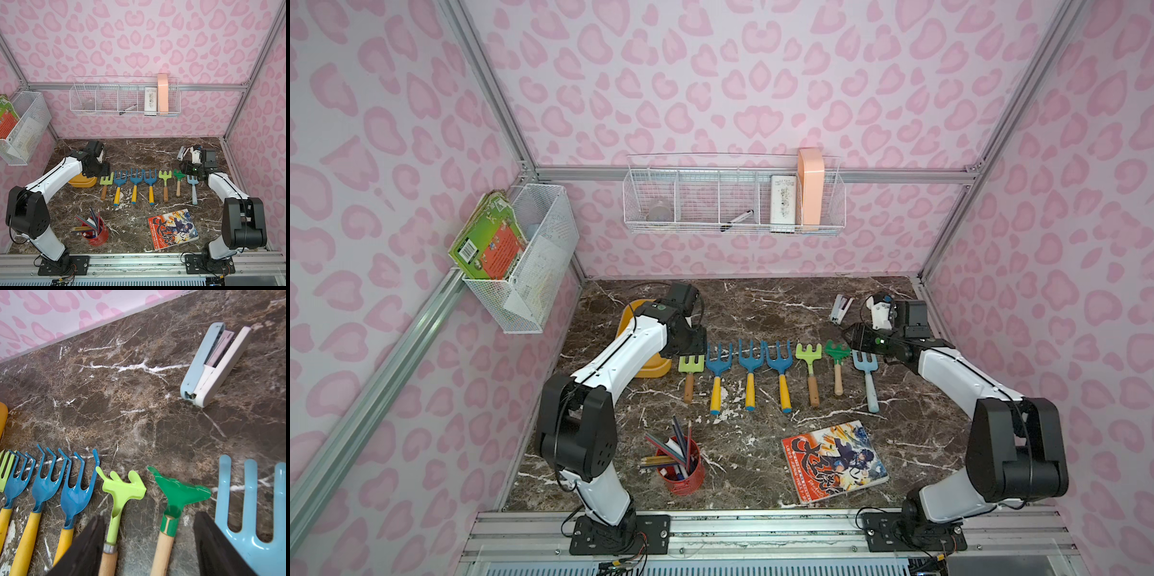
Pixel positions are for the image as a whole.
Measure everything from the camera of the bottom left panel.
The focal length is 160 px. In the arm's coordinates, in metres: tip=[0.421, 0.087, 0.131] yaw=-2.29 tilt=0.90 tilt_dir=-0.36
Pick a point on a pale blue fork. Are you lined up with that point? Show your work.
Pale blue fork: at (252, 525)
Going straight down, the gripper lands at: (188, 512)
Error right in the image ≈ 0.064 m
Error up in the image ≈ -0.008 m
Image right, in the arm's axes = (cos(yaw), sin(yaw)) = (cos(-2.29), sin(-2.29)) = (-0.659, -0.752)
Image up, in the arm's axes = (-sin(yaw), cos(yaw)) = (0.752, -0.659)
Move = error right · image right + error up · image up = 0.064 · (-0.659, -0.752) + (-0.008) · (0.752, -0.659) = (-0.048, -0.043) m
Target = tip + move = (0.421, 0.087) + (-0.048, -0.043) = (0.373, 0.044) m
Length of the move = √((-0.048)² + (-0.043)²) = 0.064 m
Lined up (within 0.02 m)? 0.064 ≥ 0.02, so no
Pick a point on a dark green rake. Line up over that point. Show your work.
Dark green rake: at (177, 493)
Going straight down, the gripper lands at: (188, 512)
Error right in the image ≈ -0.009 m
Error up in the image ≈ 0.021 m
Image right, in the arm's axes = (cos(yaw), sin(yaw)) = (cos(-2.29), sin(-2.29)) = (-0.659, -0.752)
Image up, in the arm's axes = (-sin(yaw), cos(yaw)) = (0.752, -0.659)
Move = error right · image right + error up · image up = -0.009 · (-0.659, -0.752) + 0.021 · (0.752, -0.659) = (0.022, -0.007) m
Target = tip + move = (0.421, 0.087) + (0.022, -0.007) = (0.443, 0.080) m
Length of the move = √(0.022² + (-0.007)²) = 0.023 m
Already lined up (within 0.02 m)? 0.023 ≥ 0.02, so no
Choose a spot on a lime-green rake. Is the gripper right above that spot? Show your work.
Lime-green rake: at (121, 487)
Going straight down, the gripper lands at: (188, 512)
Error right in the image ≈ -0.092 m
Error up in the image ≈ 0.029 m
Image right, in the arm's axes = (cos(yaw), sin(yaw)) = (cos(-2.29), sin(-2.29)) = (-0.659, -0.752)
Image up, in the arm's axes = (-sin(yaw), cos(yaw)) = (0.752, -0.659)
Move = error right · image right + error up · image up = -0.092 · (-0.659, -0.752) + 0.029 · (0.752, -0.659) = (0.082, 0.050) m
Target = tip + move = (0.421, 0.087) + (0.082, 0.050) = (0.503, 0.137) m
Length of the move = √(0.082² + 0.050²) = 0.096 m
Lined up (within 0.02 m)? 0.096 ≥ 0.02, so no
